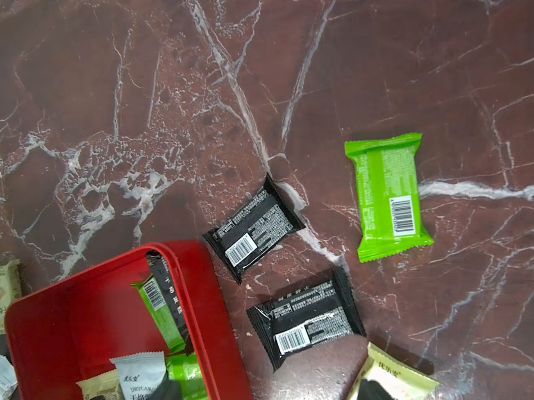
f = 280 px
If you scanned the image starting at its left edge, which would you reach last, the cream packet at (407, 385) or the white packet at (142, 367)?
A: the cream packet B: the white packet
A
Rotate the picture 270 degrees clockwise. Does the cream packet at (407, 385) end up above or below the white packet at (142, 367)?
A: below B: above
B
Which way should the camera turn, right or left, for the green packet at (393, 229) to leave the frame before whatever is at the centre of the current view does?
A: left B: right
A
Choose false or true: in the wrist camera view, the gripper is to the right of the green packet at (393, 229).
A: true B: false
B
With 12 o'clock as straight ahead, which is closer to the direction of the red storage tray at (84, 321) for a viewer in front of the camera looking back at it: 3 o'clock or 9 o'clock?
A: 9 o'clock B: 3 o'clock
B
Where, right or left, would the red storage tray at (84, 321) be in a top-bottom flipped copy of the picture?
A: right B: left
B
